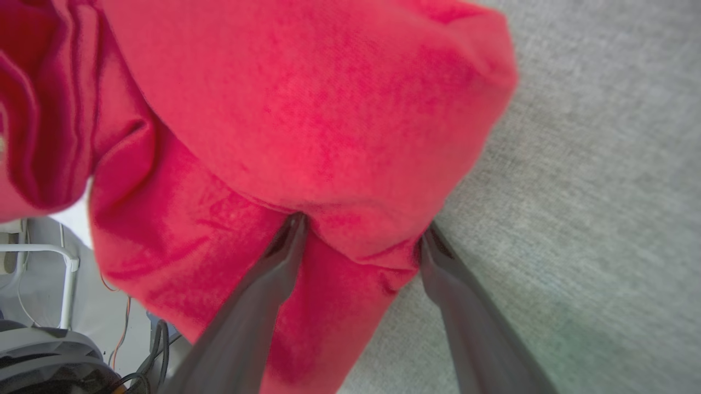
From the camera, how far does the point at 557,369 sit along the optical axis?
0.07m

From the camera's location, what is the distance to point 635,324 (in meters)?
0.06

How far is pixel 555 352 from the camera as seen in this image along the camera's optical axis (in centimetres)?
7.0

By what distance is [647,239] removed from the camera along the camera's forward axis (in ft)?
0.20

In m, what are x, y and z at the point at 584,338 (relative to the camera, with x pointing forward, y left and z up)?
(0.066, -0.060, -0.036)

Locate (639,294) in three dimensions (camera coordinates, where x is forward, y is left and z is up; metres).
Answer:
(0.059, -0.068, -0.023)

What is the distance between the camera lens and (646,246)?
60 millimetres

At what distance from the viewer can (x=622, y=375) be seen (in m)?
0.06

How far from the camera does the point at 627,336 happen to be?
0.06 meters

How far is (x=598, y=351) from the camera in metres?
0.06

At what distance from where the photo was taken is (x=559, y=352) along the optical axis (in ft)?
0.23
